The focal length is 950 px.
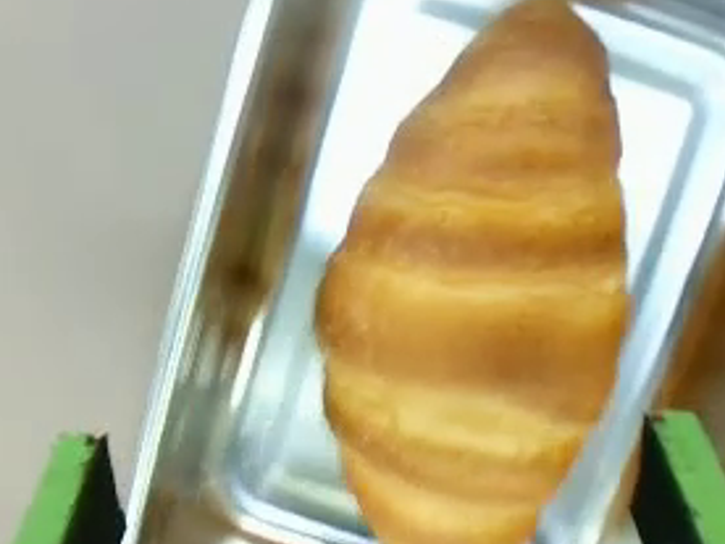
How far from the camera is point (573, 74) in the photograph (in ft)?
0.623

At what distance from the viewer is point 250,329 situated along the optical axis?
239 mm

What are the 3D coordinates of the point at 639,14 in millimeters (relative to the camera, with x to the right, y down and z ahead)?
(64, -58, 207)

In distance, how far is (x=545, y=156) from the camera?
0.619 ft

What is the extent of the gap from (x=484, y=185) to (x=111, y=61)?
9.9 centimetres

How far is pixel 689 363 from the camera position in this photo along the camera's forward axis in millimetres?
231

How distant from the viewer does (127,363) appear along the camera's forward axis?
0.249m

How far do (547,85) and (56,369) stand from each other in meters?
0.152

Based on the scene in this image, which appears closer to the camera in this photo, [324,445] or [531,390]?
[531,390]

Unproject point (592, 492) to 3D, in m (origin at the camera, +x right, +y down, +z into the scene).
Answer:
(0.063, 0.061, 0.250)

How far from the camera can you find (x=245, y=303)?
9.22 inches

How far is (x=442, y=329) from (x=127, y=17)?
10.8cm

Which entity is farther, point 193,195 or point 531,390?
point 193,195

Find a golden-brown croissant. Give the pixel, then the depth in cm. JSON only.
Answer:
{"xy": [484, 285], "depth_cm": 18.8}

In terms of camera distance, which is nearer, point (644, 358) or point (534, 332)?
point (534, 332)

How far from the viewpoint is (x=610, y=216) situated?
19.4cm

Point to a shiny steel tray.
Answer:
(274, 103)

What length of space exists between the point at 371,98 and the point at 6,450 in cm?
14.7

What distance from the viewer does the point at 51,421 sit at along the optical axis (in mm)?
257
